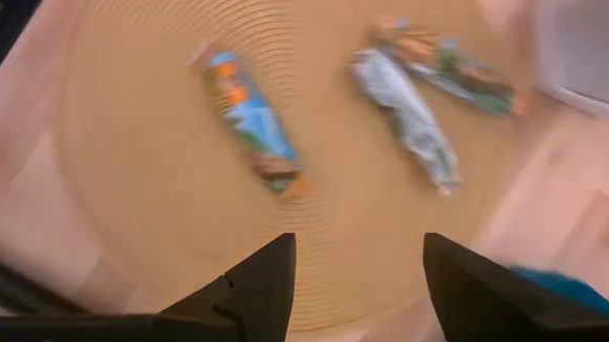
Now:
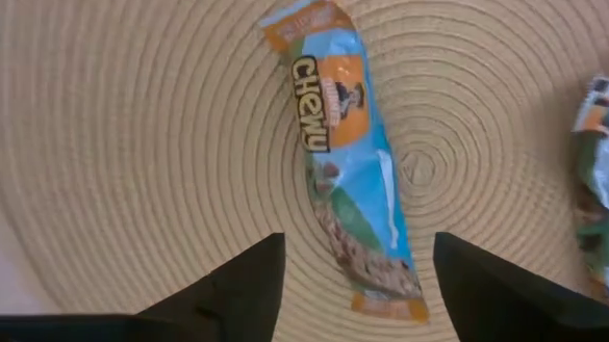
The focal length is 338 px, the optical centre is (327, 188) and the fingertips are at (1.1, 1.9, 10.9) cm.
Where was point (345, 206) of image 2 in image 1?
[250, 138]
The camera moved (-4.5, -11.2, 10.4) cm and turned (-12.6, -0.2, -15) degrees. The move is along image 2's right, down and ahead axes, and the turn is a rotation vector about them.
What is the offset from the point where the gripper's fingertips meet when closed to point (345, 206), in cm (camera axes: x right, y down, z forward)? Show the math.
In image 1: (250, 138)
Lens distortion: small
Corrected for the turn = (250, 138) rotated by (12.6, 0.2, 15) degrees = (273, 39)
Disparity in y = 39 - 206 = -167 px
Pixels from centre = 39 - 188 = -149 px
Depth = (focal length * move down - pixels from centre * move ahead) / disparity = (338 * (-11.2) - (-149) * 10.4) / (-167) = (-3785.6 - (-1549.6)) / (-167) = -2236 / (-167) = 13.4 cm
Right of the camera = (x - centre x) * depth / focal length = (345 - 327) * 13.4 / 338 = 0.7 cm
Down from the camera = (y - centre y) * depth / focal length = (206 - 188) * 13.4 / 338 = 0.7 cm
From the fingertips = (right, down, depth) - fingertips = (0.7, 0.7, 13.4) - (1.1, 1.9, 10.9) = (-0.4, -1.2, 2.5) cm
Is that point where the fingertips would close? no
